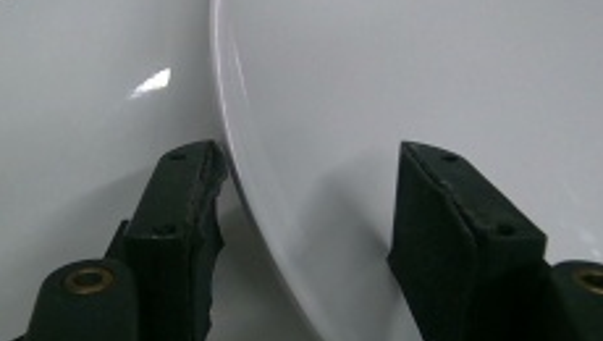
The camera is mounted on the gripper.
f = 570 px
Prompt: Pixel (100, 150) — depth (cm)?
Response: Approximately 11.1 centimeters.

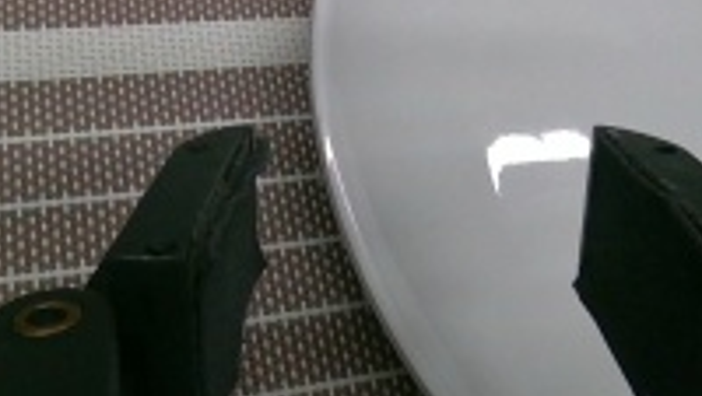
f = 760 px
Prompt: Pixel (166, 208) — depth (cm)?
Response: Approximately 8.2 centimeters.

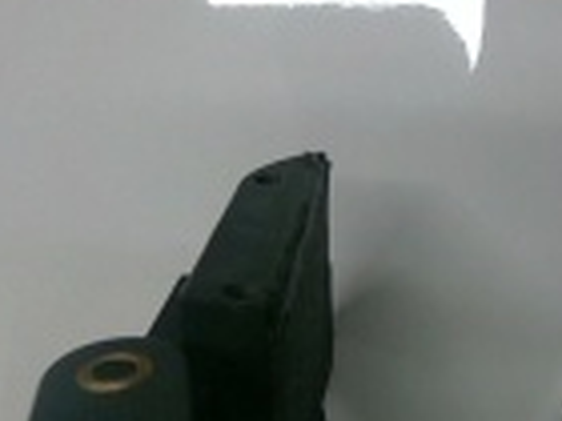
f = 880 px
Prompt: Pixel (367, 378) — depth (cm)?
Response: Approximately 9.2 centimeters.

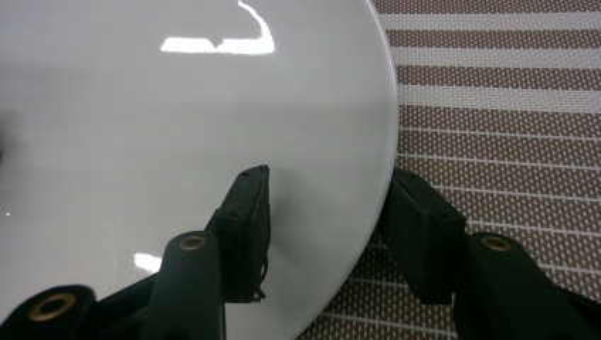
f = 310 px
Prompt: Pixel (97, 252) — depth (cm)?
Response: Approximately 11.0 centimeters.

